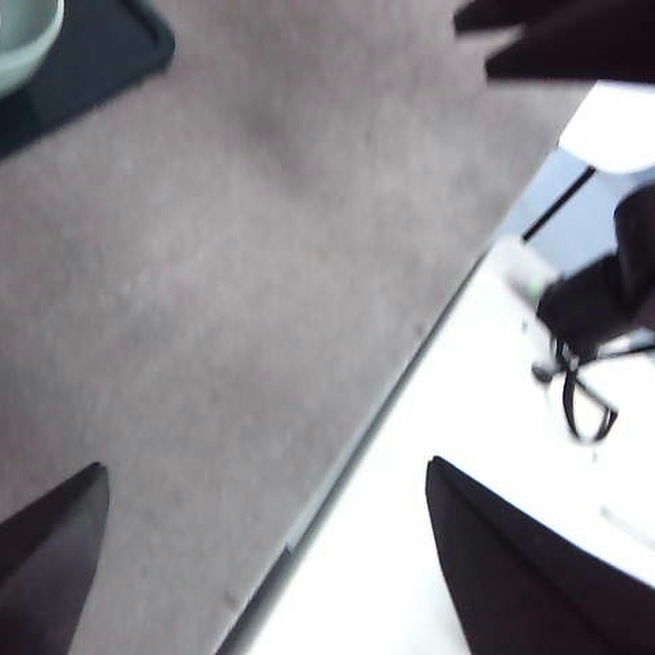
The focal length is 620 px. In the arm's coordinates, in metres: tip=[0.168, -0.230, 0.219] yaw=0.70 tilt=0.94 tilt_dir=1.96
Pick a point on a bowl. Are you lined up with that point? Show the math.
Bowl: at (30, 23)
Where the gripper would land if lowered vertically: (105, 595)
Offset right in the image ≈ -0.088 m
Offset up in the image ≈ 0.288 m
Image right, in the arm's axes = (cos(yaw), sin(yaw)) = (cos(0.70), sin(0.70)) = (0.765, 0.644)
Image up, in the arm's axes = (-sin(yaw), cos(yaw)) = (-0.644, 0.765)
Move = offset right · image right + offset up · image up = -0.088 · (0.765, 0.644) + 0.288 · (-0.644, 0.765) = (-0.253, 0.164) m
New position = tip + move = (0.168, -0.230) + (-0.253, 0.164) = (-0.085, -0.066) m
Distance to move = √((-0.253)² + 0.164²) = 0.302 m
Lined up (within 0.02 m)? 0.302 ≥ 0.02, so no
